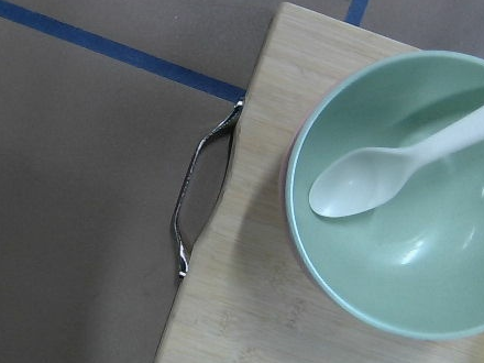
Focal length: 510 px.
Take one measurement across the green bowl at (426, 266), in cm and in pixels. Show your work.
Actual size ≈ 13.1 cm
Edge pixels: (404, 55), (404, 336)
Apparent size = 336 - 55 = 281 px
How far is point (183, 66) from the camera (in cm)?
31.5
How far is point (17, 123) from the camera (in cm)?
31.4
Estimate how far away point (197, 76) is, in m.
0.32
